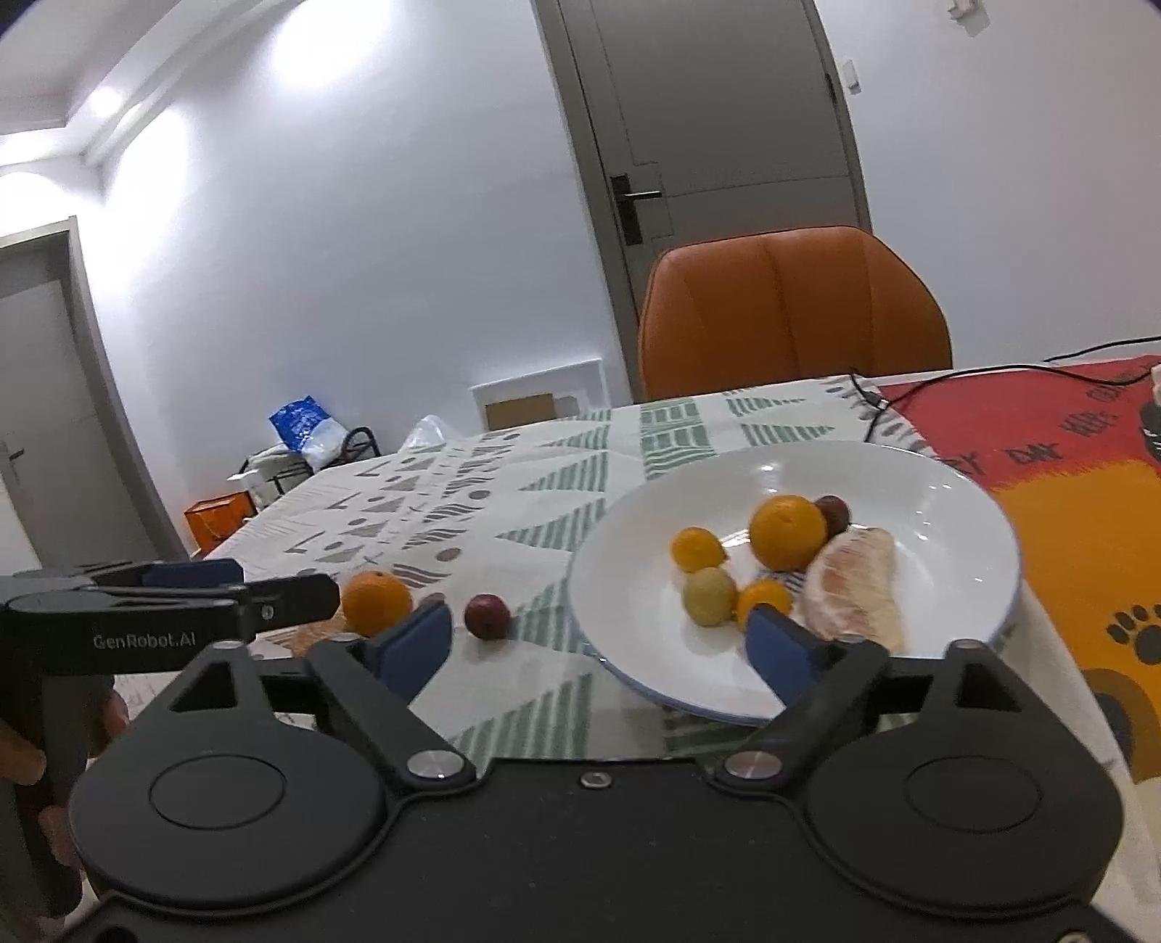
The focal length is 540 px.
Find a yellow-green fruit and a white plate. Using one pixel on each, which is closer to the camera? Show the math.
Yellow-green fruit: at (711, 594), depth ≈ 22.9 cm
White plate: at (957, 581), depth ≈ 19.2 cm
Comparison: 19.2 < 22.9
Closer to the camera: white plate
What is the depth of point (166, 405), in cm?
203.9
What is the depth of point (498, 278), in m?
1.663
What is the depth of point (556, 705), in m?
0.217
